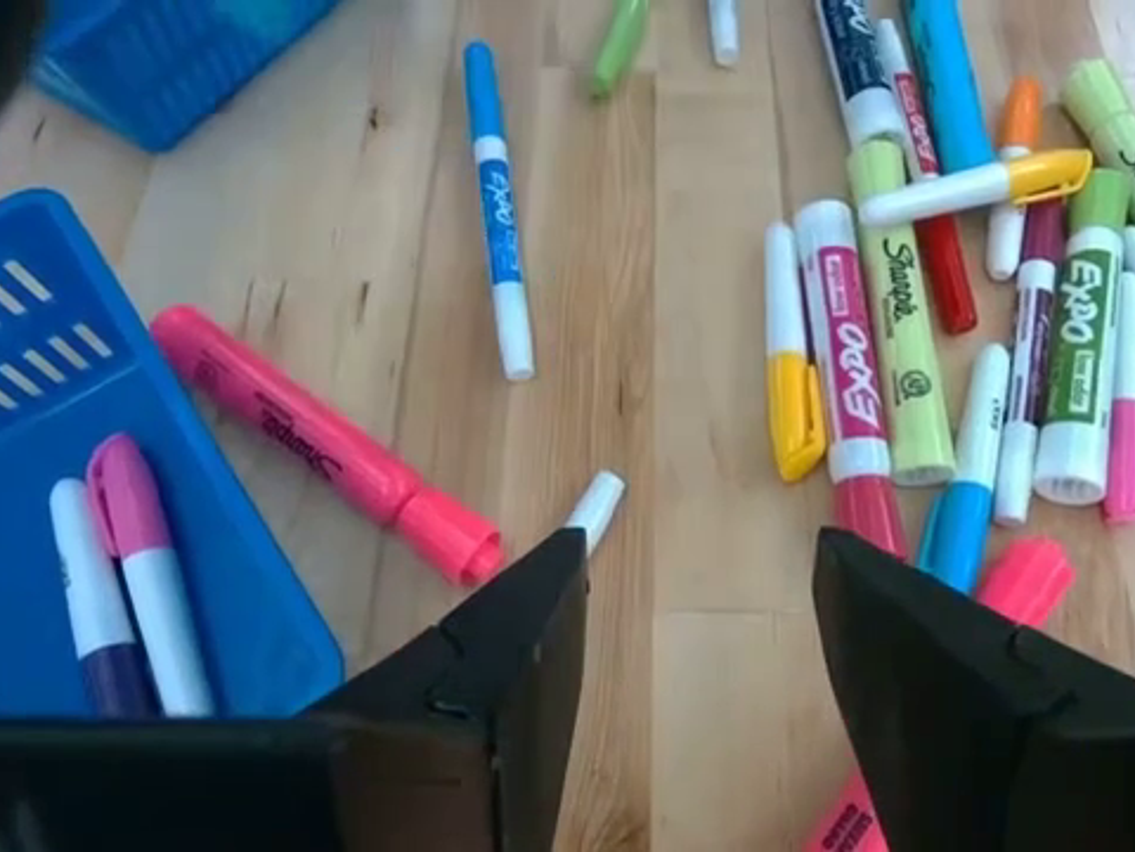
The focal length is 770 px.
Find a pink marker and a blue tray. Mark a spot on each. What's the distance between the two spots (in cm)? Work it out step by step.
Pink marker: at (325, 446), depth: about 20.7 cm
Blue tray: at (17, 450), depth: about 21.8 cm
Offset in the image plane: about 9.4 cm
Depth offset = 21.8 - 20.7 = 1.1 cm
Straight-line distance = sqrt(offset in the image plane^2 + depth offset^2) = sqrt(9.4^2 + 1.1^2) = 9.5 cm
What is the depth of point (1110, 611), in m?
0.210
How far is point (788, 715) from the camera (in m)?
0.198
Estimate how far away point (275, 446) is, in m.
0.223
